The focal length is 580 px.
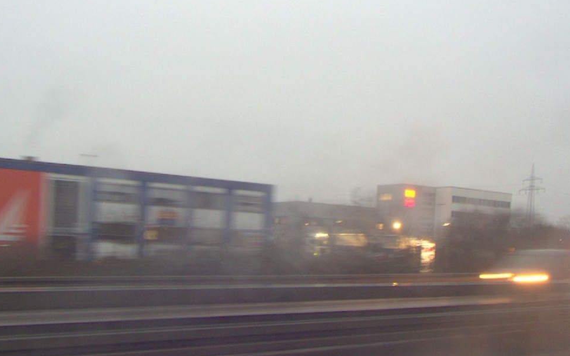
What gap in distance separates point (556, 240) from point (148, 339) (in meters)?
36.9

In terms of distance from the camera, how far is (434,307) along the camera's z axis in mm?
8455

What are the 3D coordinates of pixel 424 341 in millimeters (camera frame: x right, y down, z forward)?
(2057, 2325, 8577)

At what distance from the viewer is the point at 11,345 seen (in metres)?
5.00

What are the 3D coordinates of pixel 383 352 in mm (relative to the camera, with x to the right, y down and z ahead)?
(1331, 2274, 7814)

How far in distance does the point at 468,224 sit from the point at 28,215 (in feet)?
99.4

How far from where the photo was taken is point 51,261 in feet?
67.5

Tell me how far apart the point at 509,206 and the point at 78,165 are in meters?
30.1

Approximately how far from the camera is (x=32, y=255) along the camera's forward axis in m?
20.7

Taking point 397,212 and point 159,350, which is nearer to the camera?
point 159,350

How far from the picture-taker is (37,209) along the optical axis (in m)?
41.8

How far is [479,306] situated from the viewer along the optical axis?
9248 millimetres

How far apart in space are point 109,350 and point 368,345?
4030mm

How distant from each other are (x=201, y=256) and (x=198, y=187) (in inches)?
1096

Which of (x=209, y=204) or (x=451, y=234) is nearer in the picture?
(x=451, y=234)

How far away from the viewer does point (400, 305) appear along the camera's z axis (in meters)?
9.07

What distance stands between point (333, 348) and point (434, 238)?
80.8 ft

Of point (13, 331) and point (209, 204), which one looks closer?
point (13, 331)

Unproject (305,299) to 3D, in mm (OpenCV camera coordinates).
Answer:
(261, 1487, 7323)

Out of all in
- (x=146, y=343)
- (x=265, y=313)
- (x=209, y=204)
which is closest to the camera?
(x=146, y=343)

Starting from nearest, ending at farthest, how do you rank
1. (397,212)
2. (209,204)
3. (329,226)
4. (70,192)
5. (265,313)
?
(265,313) → (70,192) → (209,204) → (397,212) → (329,226)

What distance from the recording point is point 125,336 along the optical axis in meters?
5.65

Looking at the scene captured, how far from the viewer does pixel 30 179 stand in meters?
41.7
